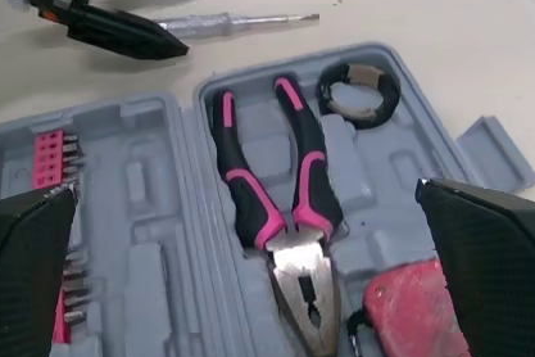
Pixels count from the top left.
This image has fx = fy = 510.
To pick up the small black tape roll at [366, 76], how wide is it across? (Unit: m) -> 0.042 m
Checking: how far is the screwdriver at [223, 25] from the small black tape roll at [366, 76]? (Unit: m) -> 0.110 m
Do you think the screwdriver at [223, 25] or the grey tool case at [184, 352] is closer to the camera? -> the grey tool case
